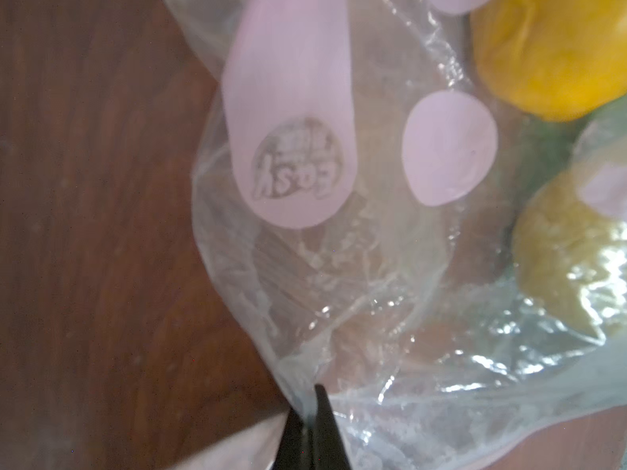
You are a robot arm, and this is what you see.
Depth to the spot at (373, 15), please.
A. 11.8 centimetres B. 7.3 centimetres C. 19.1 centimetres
B.
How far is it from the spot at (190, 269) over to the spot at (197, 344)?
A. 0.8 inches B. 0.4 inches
A.
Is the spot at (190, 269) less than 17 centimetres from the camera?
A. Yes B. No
A.
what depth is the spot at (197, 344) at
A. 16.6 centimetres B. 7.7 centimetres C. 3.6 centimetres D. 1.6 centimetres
B.
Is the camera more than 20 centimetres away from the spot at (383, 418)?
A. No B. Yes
A.
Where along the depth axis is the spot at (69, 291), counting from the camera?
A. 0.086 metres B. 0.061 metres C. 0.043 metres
B.
